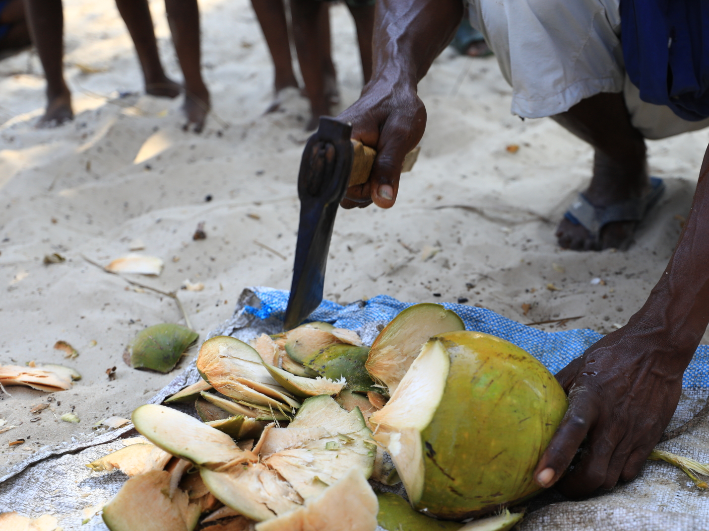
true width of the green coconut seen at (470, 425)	161 mm
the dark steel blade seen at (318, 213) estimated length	201 mm
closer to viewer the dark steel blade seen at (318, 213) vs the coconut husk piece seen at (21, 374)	The dark steel blade
